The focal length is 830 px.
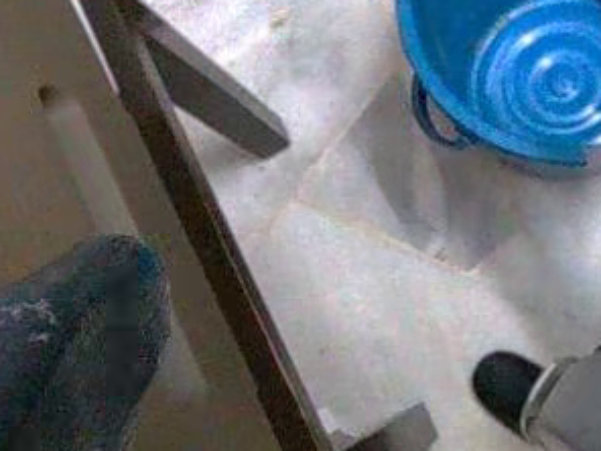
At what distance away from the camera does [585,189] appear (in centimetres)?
77.7

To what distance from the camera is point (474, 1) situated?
2.482ft

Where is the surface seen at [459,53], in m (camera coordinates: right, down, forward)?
(0.151, -0.161, 0.767)

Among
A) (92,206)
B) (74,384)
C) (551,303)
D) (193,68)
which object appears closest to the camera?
(74,384)

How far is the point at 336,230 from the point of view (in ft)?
2.744

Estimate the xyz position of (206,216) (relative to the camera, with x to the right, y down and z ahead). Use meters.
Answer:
(-0.050, -0.005, 0.453)

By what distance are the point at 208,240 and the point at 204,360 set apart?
15.3 cm

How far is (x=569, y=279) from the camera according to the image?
76.9 cm

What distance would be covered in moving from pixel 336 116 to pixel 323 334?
22.4 centimetres

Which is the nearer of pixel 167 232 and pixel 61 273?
pixel 61 273

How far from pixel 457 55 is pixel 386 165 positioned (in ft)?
0.443

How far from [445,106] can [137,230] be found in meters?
0.337

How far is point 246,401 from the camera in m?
0.312

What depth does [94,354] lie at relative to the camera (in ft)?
0.261

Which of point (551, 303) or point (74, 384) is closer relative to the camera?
point (74, 384)

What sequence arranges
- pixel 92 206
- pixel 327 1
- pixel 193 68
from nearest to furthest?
pixel 92 206 → pixel 193 68 → pixel 327 1

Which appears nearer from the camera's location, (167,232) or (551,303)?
(167,232)

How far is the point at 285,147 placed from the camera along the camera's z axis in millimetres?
862

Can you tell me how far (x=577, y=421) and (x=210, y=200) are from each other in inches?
9.17

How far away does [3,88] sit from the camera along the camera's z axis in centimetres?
29.3

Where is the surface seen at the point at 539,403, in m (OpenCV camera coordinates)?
(0.144, 0.108, 0.485)

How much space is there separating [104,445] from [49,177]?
0.704ft

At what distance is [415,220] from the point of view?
0.816m
